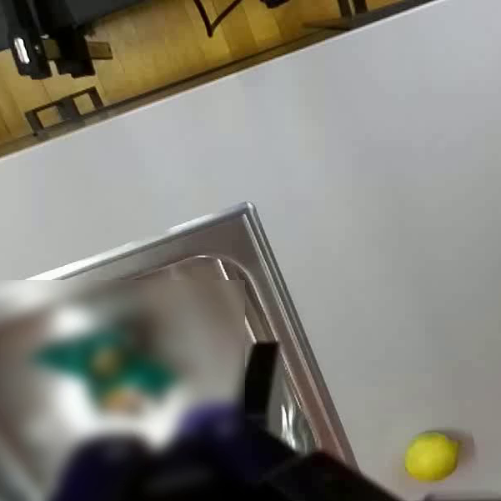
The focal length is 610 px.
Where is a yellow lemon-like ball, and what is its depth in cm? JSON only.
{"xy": [433, 456], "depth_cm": 68.9}
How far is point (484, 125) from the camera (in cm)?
58.0
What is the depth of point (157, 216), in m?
0.586
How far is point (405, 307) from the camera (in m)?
0.650
